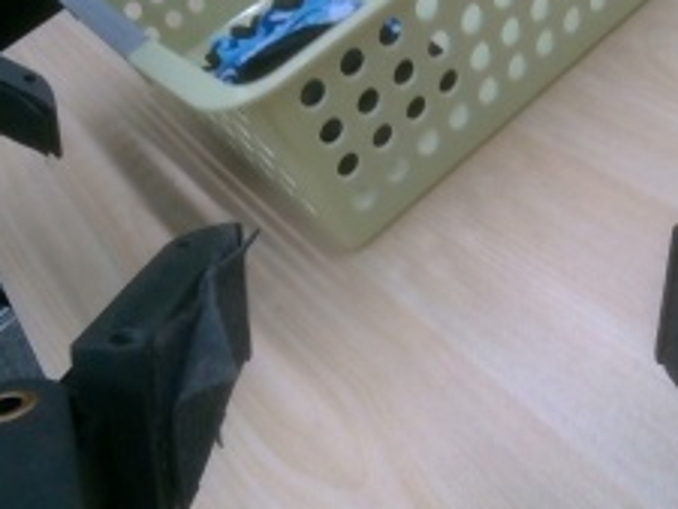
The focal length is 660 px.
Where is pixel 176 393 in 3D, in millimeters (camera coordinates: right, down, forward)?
(-18, 15, 76)

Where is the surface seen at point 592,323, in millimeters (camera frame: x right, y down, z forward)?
(75, 21, 189)

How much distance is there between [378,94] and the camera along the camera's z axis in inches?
7.83

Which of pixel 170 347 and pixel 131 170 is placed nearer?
pixel 170 347

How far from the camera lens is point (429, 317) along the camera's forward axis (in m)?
0.212

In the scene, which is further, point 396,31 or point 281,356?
point 281,356

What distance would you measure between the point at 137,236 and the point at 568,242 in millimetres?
180

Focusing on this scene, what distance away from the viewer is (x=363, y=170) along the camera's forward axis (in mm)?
212

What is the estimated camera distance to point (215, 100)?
17.4 centimetres

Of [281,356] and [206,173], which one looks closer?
[281,356]

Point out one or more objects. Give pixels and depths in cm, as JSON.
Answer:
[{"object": "glove", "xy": [284, 22], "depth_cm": 30.9}]

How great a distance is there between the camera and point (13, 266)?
309 mm

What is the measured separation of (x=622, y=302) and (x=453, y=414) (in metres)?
0.060

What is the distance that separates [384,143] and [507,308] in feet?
0.219

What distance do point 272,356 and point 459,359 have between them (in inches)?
2.55

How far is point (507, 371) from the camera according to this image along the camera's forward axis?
0.191 metres

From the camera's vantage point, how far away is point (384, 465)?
18.9 centimetres

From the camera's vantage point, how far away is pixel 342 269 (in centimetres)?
23.7
